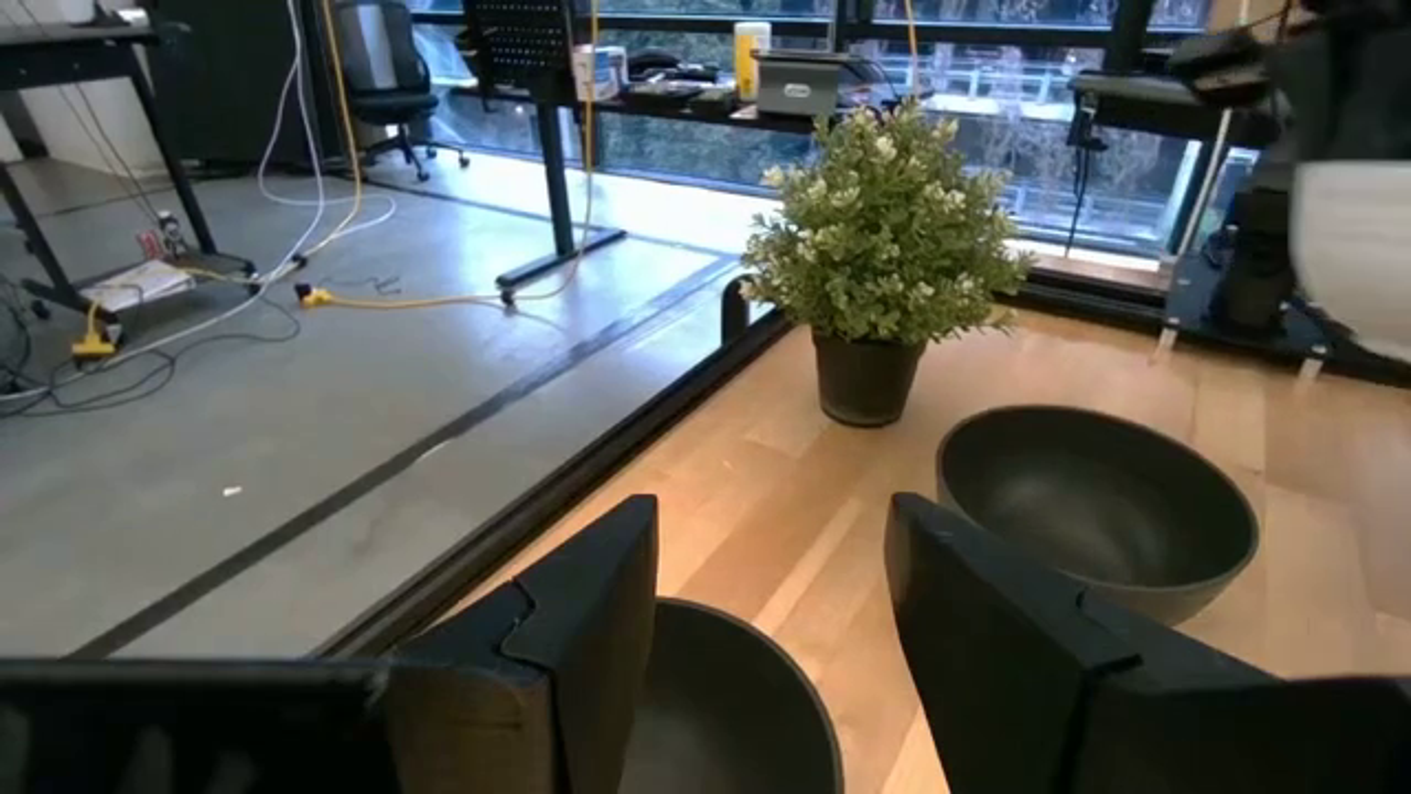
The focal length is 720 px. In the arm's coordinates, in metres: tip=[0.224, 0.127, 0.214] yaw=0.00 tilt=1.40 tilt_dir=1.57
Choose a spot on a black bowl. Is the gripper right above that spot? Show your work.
Black bowl: pixel (1099, 495)
Spot straight below the gripper: below the picture
Error right in the picture ≈ 0.224 m
Error up in the picture ≈ 0.261 m
Picture right, in the arm's axes = (cos(yaw), sin(yaw)) = (cos(0.00), sin(0.00)) = (1.000, 0.000)
Picture up, in the arm's axes = (-sin(yaw), cos(yaw)) = (0.000, 1.000)
Move = error right × picture right + error up × picture up = 0.224 × (1.000, 0.000) + 0.261 × (0.000, 1.000) = (0.224, 0.261) m
Target = tip + move = (0.224, 0.127) + (0.224, 0.261) = (0.448, 0.388) m
Distance to move = √(0.224² + 0.261²) = 0.344 m
Lined up (within 0.02 m)? 0.344 ≥ 0.02, so no
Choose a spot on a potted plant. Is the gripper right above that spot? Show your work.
Potted plant: pixel (878, 261)
Spot straight below the gripper: below the picture
Error right in the picture ≈ 0.091 m
Error up in the picture ≈ 0.338 m
Picture right, in the arm's axes = (cos(yaw), sin(yaw)) = (cos(0.00), sin(0.00)) = (1.000, 0.000)
Picture up, in the arm's axes = (-sin(yaw), cos(yaw)) = (0.000, 1.000)
Move = error right × picture right + error up × picture up = 0.091 × (1.000, 0.000) + 0.338 × (0.000, 1.000) = (0.091, 0.338) m
Target = tip + move = (0.224, 0.127) + (0.091, 0.338) = (0.315, 0.465) m
Distance to move = √(0.091² + 0.338²) = 0.350 m
Lined up (within 0.02 m)? 0.350 ≥ 0.02, so no
